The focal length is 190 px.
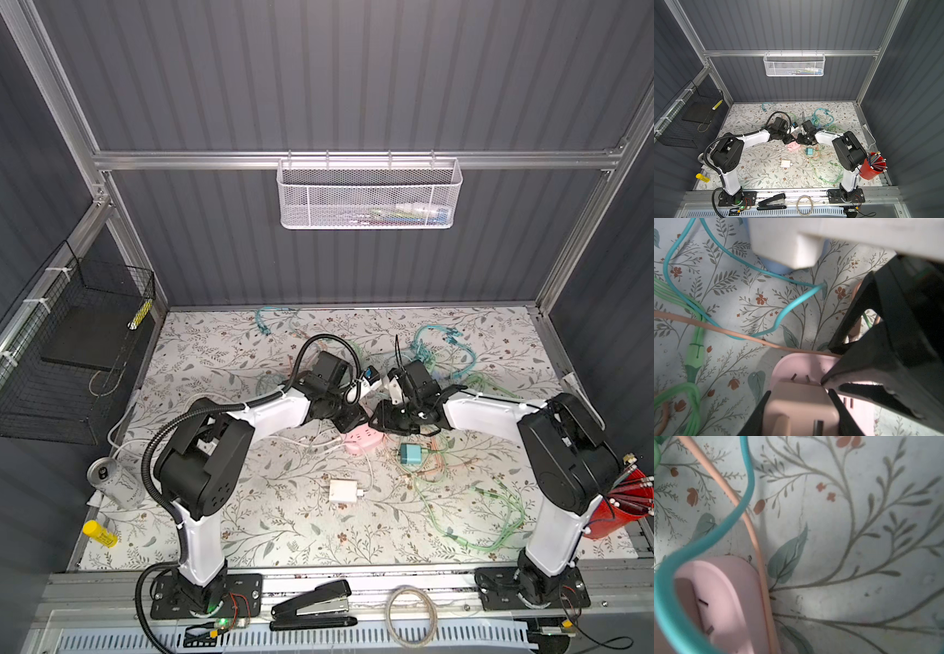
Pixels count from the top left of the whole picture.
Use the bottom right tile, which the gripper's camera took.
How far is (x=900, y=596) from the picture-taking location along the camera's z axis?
0.092 meters

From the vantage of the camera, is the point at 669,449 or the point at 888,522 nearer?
the point at 888,522

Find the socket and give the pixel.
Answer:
[731,597]

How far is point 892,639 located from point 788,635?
4.8cm

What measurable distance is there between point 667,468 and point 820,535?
11.9 centimetres

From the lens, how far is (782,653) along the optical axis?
4.20 inches

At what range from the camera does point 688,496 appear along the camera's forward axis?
11.9cm

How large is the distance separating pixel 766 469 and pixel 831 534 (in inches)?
1.84

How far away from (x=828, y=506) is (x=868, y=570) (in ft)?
0.106

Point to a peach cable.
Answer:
(751,536)

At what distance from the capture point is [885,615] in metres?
0.093

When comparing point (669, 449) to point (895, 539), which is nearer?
point (895, 539)

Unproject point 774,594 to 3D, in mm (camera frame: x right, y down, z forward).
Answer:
(-15, 27, 106)

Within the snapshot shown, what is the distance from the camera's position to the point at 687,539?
0.122 meters

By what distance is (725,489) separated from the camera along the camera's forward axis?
104 millimetres

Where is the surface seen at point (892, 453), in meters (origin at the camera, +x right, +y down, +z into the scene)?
(0.035, -0.033, 0.090)

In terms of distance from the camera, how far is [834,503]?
96 mm

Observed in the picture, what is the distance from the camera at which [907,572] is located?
0.091 m
